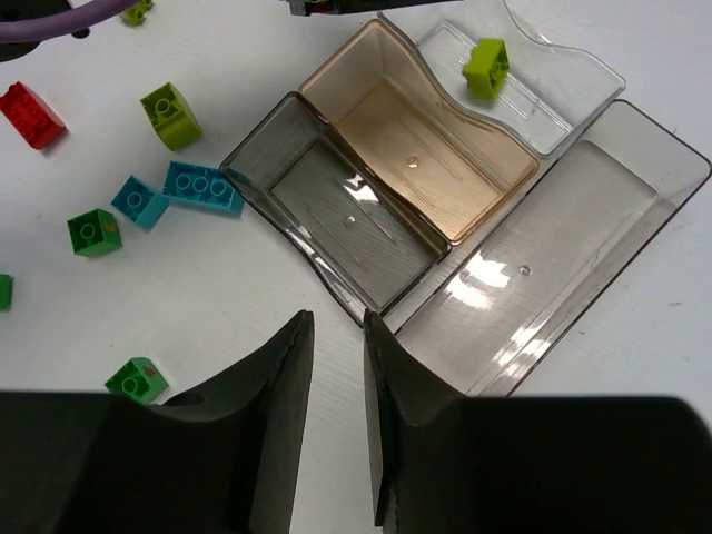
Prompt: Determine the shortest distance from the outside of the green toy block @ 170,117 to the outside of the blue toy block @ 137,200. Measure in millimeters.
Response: 38 mm

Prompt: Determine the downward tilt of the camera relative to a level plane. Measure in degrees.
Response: 78°

